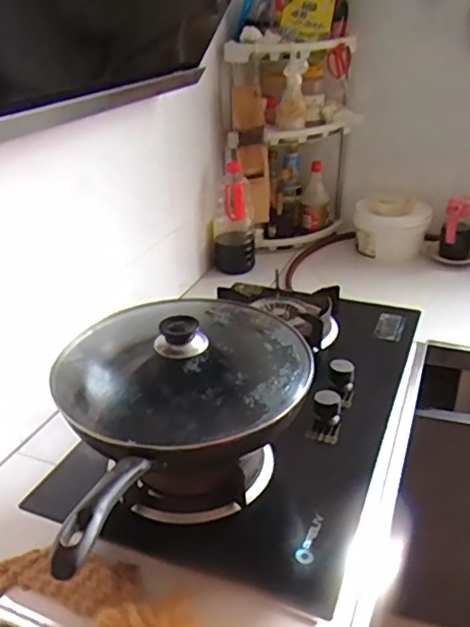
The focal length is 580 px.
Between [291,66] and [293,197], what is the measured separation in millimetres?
382

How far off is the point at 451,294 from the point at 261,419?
1.039 metres

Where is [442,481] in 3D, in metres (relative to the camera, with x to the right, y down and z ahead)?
(0.436, 0.353, 1.221)

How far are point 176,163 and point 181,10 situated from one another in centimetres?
46.0

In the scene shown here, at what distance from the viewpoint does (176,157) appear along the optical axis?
4.174 ft

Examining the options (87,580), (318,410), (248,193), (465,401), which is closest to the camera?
(87,580)

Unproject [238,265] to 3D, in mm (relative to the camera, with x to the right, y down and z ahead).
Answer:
(9, -126, 1536)

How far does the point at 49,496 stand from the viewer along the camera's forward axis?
75.2cm

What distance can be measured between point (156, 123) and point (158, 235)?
23.0 cm

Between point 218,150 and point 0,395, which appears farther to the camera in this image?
point 218,150

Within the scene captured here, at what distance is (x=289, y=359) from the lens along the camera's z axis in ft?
2.322

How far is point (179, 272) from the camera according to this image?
135.4 centimetres

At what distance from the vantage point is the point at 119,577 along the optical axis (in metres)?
0.716

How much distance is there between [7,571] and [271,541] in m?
0.375

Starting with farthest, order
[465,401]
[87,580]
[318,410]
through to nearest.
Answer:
[465,401] → [318,410] → [87,580]

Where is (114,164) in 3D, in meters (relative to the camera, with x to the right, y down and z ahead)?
(-0.232, -0.288, 1.114)

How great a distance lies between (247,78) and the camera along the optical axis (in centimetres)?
136.9

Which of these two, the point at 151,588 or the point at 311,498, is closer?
the point at 151,588

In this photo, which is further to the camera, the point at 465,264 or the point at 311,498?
the point at 465,264

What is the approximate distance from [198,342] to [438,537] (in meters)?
0.876

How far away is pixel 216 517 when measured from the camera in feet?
2.331

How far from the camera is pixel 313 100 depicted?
4.849 feet

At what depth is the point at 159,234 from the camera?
1254mm
